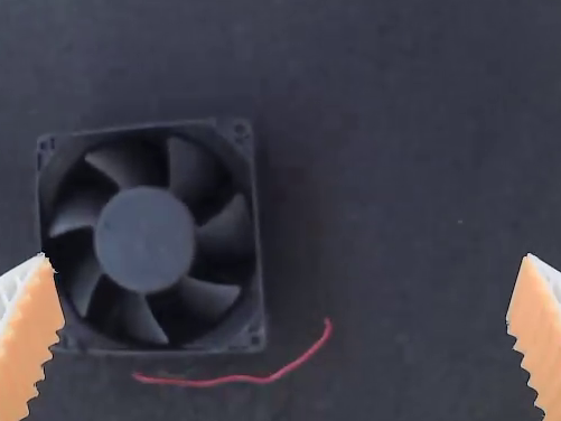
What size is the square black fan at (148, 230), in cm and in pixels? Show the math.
Actual size ≈ 9.1 cm
Endpoints: (141, 125), (157, 353)
Size in the image = √((157 - 141)² + (353 - 125)²) = 229 px
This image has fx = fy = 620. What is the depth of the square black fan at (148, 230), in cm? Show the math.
Depth = focal length × actual size / size in the image = 620 × 9.1 / 229 = 24.6 cm
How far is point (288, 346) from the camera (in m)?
0.259
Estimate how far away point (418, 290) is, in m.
0.259
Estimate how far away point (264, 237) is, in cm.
26.4
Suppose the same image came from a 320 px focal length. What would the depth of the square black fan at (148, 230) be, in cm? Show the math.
Depth = focal length × actual size / size in the image = 320 × 9.1 / 229 = 12.7 cm
